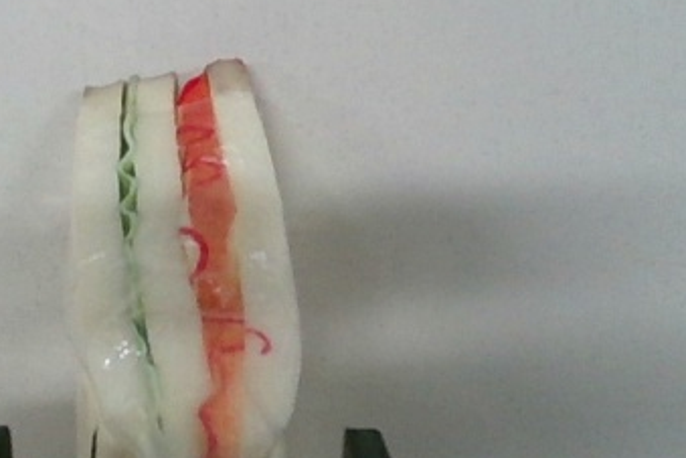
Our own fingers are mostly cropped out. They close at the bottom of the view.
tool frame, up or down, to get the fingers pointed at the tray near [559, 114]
up

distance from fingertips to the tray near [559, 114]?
approximately 0.149 m

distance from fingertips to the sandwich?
approximately 0.018 m

